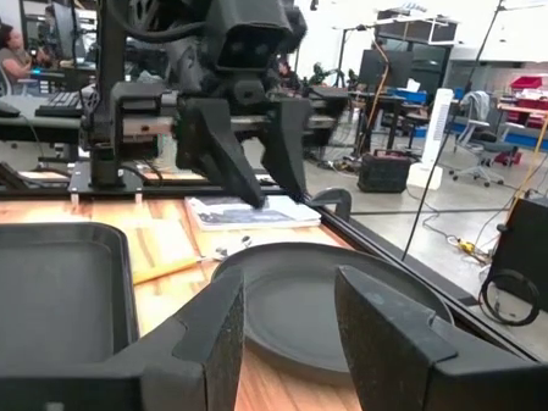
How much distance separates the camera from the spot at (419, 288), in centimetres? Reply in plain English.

Looking through the camera, the spot at (419, 288) is about 47 cm away.

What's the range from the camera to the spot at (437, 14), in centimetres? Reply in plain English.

The distance between the lens and the spot at (437, 14) is 510 cm.

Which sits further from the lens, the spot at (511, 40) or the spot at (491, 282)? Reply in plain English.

Seen from the camera, of the spot at (491, 282) and the spot at (511, 40) the further one is the spot at (511, 40).

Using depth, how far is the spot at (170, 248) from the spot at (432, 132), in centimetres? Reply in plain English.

distance from the spot at (170, 248) to the spot at (432, 132) is roughly 471 cm

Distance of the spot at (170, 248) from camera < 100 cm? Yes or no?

yes

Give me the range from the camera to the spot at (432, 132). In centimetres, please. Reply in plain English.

The distance from the camera to the spot at (432, 132) comes out to 471 cm.

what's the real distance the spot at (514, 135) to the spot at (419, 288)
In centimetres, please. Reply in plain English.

The spot at (514, 135) and the spot at (419, 288) are 568 cm apart.

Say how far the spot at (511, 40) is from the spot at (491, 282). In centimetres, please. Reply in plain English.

The real-world distance between the spot at (511, 40) and the spot at (491, 282) is approximately 424 cm.

